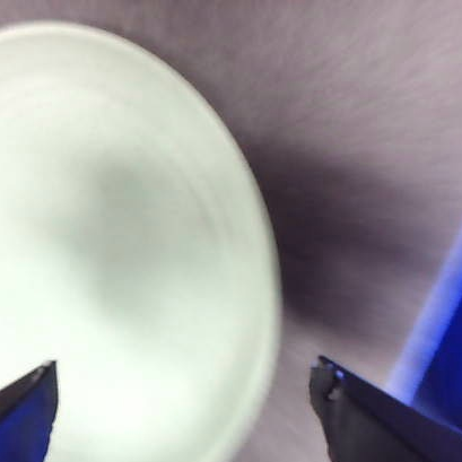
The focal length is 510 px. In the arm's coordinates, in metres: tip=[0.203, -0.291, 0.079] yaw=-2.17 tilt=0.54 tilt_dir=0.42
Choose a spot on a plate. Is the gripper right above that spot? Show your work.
Plate: pixel (67, 214)
Going straight down, the gripper lands at: (251, 338)
Offset right in the image ≈ -0.082 m
Offset up in the image ≈ 0.043 m
Image right, in the arm's axes = (cos(yaw), sin(yaw)) = (cos(-2.17), sin(-2.17)) = (-0.564, -0.826)
Image up, in the arm's axes = (-sin(yaw), cos(yaw)) = (0.826, -0.564)
Move = offset right × image right + offset up × image up = -0.082 × (-0.564, -0.826) + 0.043 × (0.826, -0.564) = (0.082, 0.043) m
Goal = tip + move = (0.203, -0.291) + (0.082, 0.043) = (0.285, -0.248) m
Distance to move = √(0.082² + 0.043²) = 0.093 m
Lined up (within 0.02 m)? 0.093 ≥ 0.02, so no
